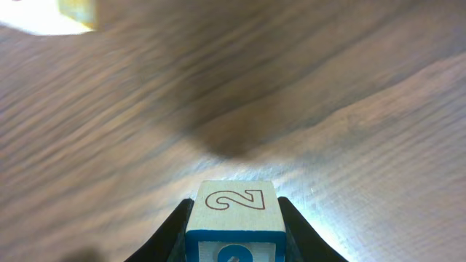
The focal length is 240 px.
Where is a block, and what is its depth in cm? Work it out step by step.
Pixel: (235, 228)
Edge pixels: (188, 221), (282, 221)
Size in pixels = 282 − 188 = 94 px
Actual size ≈ 3.0 cm
Distance from the camera = focal length × actual size ÷ size in pixels = 240 × 3.0 ÷ 94 = 7.7 cm
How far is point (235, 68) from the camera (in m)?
0.131
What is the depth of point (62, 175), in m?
0.149
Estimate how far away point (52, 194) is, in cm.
15.1
